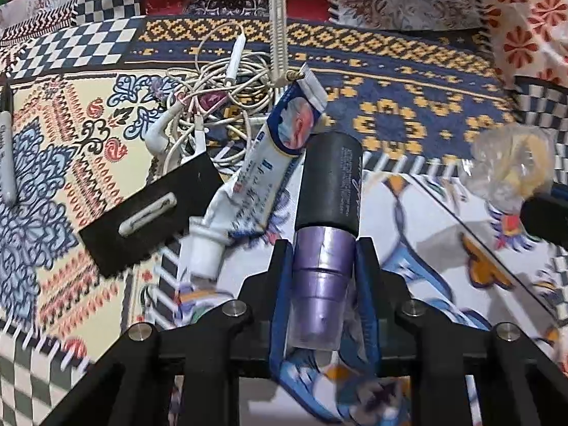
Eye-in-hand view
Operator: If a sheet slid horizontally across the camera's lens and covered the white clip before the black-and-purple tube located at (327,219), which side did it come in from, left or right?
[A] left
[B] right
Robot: [A]
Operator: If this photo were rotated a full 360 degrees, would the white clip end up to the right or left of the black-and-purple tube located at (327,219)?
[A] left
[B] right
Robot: [A]
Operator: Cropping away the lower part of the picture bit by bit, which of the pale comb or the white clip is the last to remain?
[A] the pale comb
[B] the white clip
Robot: [A]
